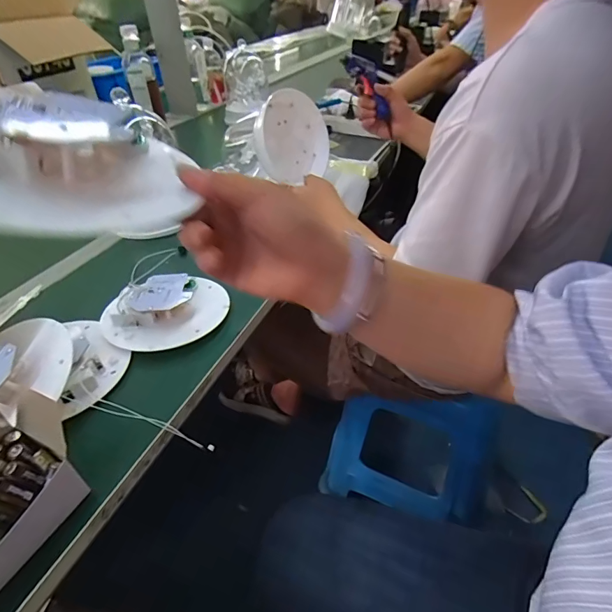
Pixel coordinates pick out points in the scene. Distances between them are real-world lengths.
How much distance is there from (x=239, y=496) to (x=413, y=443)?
481mm

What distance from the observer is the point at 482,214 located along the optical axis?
1.340 feet

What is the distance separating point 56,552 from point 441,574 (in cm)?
35.6

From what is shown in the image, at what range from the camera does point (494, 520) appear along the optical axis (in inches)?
39.37

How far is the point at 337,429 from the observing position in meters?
1.085

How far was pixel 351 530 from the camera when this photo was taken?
0.456 m

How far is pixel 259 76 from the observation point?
3.604 feet

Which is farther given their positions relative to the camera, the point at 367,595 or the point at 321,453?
the point at 321,453

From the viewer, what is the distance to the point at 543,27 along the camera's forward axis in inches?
14.55

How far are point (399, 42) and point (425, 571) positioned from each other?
1381 mm

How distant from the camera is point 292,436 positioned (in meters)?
1.103

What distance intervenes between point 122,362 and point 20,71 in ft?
3.486

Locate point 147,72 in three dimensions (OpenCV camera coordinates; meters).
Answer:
(-0.396, -0.585, 1.018)

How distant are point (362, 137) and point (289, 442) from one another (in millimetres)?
810

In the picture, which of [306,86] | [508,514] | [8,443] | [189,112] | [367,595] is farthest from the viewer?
[306,86]

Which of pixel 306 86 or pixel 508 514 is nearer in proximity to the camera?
pixel 508 514

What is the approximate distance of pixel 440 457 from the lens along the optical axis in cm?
106.9

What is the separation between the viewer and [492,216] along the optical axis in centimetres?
40.7

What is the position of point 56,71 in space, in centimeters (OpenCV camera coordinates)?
(-71.1, -66.7, 115.9)

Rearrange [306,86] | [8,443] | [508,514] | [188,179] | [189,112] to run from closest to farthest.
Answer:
[188,179] < [8,443] < [508,514] < [189,112] < [306,86]

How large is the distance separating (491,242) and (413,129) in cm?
44.7

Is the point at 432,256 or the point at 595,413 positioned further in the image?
the point at 432,256

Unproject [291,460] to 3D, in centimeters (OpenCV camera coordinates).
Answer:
(-3.9, 42.0, 110.5)
